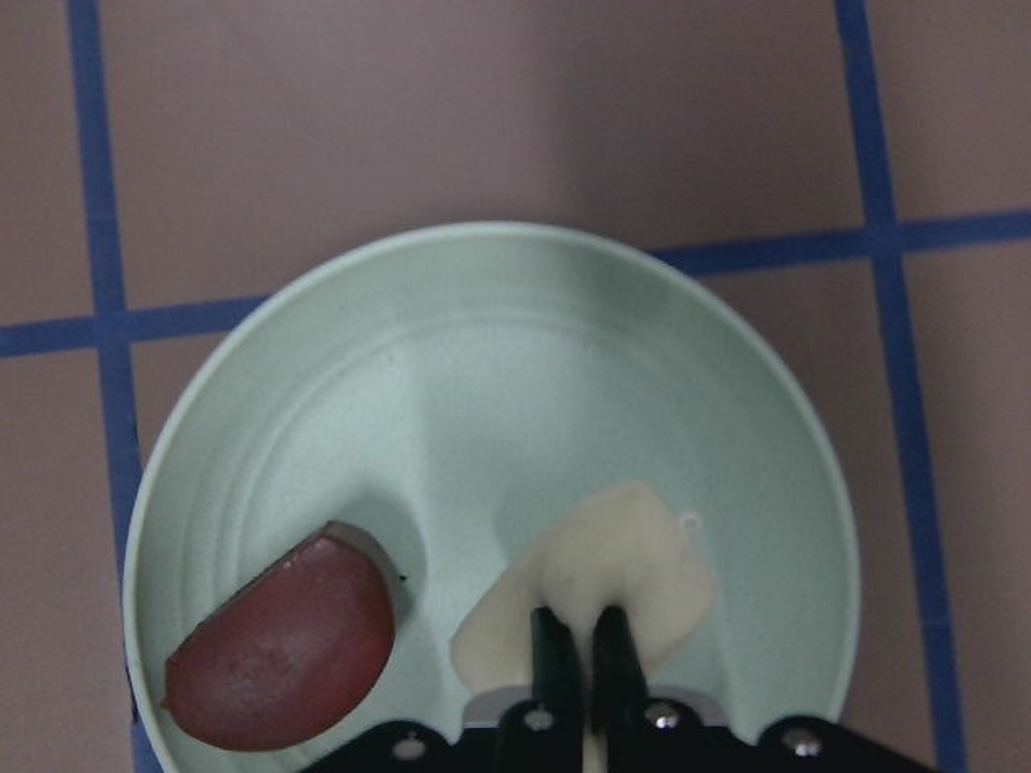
Width-wise, the dark reddish-brown bun near (284, 651) comes in at 1.6 in.
From where the picture was taken, the pale green plate is about 8.8 in away.
